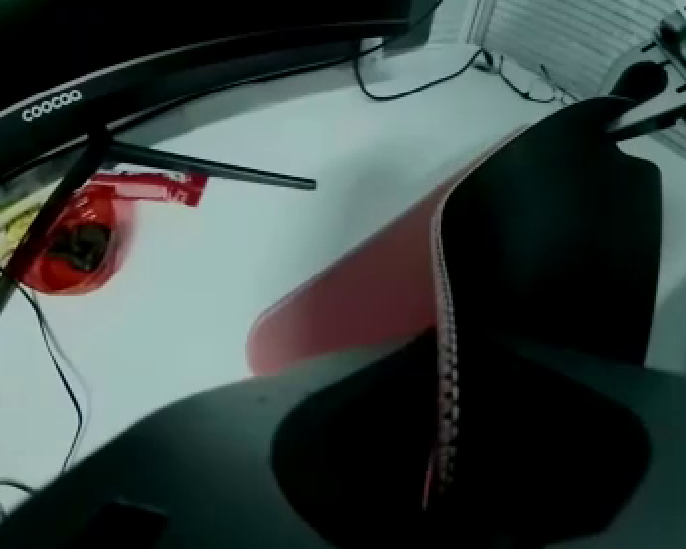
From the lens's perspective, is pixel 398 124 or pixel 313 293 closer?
pixel 313 293

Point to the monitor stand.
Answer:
(179,170)

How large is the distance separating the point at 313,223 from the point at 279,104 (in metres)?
0.198

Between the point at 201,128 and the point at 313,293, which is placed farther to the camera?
the point at 201,128

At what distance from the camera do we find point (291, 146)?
303 mm

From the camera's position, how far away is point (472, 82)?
40.1 cm

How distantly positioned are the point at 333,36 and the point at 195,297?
236 mm

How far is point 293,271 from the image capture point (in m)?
0.231

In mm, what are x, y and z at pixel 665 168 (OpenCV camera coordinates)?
(522, -142, 286)

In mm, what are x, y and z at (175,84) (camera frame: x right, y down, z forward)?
(-219, -208, 318)

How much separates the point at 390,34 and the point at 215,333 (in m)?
0.301

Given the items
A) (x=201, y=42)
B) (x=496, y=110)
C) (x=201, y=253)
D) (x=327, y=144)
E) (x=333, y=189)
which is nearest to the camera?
(x=201, y=42)

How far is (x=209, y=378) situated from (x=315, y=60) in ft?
1.370

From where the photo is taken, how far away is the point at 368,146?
30.3cm

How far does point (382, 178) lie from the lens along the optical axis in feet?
0.916

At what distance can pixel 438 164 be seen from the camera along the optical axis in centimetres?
29.1

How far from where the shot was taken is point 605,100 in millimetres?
161

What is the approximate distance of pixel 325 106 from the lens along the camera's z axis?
0.344 meters
